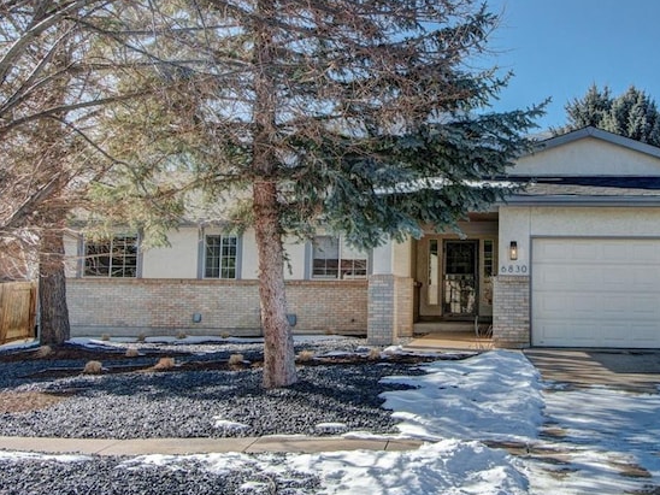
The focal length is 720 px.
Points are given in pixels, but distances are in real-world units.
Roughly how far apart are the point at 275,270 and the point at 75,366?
538 centimetres

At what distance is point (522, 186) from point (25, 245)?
21.3 feet

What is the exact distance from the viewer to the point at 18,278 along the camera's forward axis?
1848cm

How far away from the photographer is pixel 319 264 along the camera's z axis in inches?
688

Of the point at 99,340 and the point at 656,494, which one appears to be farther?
the point at 99,340

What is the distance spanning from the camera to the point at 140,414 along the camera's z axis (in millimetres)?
8286

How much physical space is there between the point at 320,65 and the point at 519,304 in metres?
7.69

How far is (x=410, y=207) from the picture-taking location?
8.50 meters

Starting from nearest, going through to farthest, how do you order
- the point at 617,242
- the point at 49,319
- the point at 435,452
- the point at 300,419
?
the point at 435,452
the point at 300,419
the point at 617,242
the point at 49,319

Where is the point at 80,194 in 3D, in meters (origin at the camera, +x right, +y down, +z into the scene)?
(-2.74, -0.61, 8.55)

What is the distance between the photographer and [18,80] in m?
6.89

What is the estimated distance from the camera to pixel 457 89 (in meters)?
7.96

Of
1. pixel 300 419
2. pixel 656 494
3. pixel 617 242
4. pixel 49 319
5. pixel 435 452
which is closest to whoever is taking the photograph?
pixel 656 494

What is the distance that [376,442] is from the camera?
669cm

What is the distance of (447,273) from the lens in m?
18.2

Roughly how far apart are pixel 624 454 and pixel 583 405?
2055 millimetres

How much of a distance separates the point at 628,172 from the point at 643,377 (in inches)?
251

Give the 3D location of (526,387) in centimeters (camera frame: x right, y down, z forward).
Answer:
(251, 178, 899)

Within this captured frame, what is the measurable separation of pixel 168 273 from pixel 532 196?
9176 millimetres

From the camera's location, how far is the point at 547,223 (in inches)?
525

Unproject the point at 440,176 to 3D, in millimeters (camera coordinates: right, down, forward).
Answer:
(1352, -867, 8664)

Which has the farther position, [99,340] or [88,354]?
[99,340]

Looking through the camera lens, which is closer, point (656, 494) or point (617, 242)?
point (656, 494)
